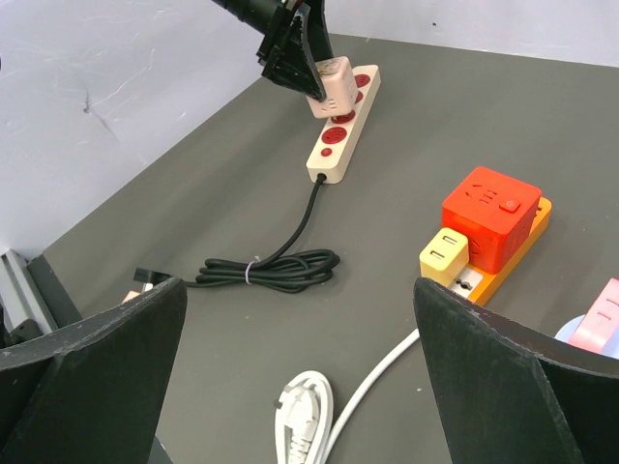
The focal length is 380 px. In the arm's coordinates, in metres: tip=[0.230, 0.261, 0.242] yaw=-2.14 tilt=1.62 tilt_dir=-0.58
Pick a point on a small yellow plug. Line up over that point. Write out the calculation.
Small yellow plug: pixel (443, 258)
Going straight down, the gripper lands at: (380, 439)
Gap right in the picture ≈ 0.078 m
Gap up in the picture ≈ 0.112 m
Picture right, in the arm's axes = (cos(yaw), sin(yaw)) = (cos(-2.14), sin(-2.14)) = (-0.539, -0.842)
Picture up, in the arm's axes = (-sin(yaw), cos(yaw)) = (0.842, -0.539)
Move = gap right · picture right + gap up · picture up = 0.078 · (-0.539, -0.842) + 0.112 · (0.842, -0.539) = (0.052, -0.126) m
Goal = tip + move = (0.230, 0.261) + (0.052, -0.126) = (0.282, 0.135) m
Length of the move = √(0.052² + (-0.126)²) = 0.136 m
Already lined up (within 0.02 m)? 0.136 ≥ 0.02, so no
